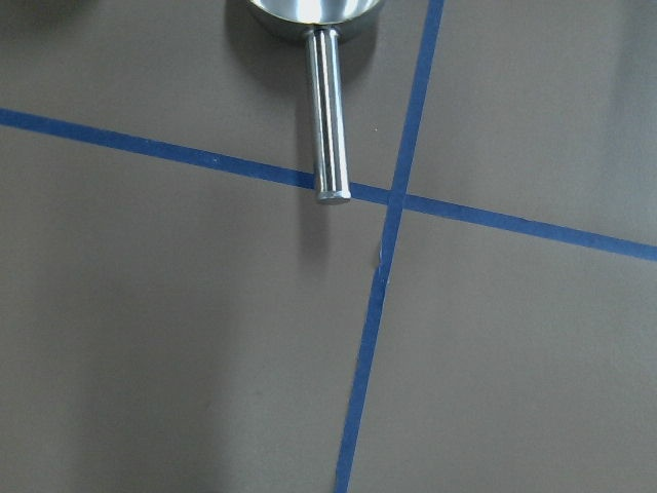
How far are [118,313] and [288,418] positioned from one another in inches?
4.87

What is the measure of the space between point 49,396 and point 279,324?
14.5cm

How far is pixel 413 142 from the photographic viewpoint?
30.6cm

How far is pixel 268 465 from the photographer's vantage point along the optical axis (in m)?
0.298

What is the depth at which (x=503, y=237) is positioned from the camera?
31.2cm

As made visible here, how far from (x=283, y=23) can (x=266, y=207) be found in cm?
10.6

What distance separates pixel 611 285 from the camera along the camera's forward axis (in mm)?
319

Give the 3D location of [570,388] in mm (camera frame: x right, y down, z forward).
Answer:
(160, 96, 316)

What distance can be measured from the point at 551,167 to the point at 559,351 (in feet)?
0.401

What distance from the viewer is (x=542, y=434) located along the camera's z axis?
1.031ft

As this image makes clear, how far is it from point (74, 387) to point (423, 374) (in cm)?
21.6

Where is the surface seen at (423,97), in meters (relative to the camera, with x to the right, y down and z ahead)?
(0.060, -0.096, 0.307)

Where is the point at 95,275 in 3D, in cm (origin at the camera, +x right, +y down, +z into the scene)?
(-14.2, 1.9, 28.9)

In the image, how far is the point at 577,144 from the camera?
1.038 ft

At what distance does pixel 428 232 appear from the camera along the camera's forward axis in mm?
307

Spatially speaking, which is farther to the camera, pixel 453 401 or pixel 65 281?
pixel 453 401

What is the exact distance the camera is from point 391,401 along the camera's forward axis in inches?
12.01

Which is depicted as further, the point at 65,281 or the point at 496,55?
the point at 496,55

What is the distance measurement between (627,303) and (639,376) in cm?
5.0

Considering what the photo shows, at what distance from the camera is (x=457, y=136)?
309 millimetres
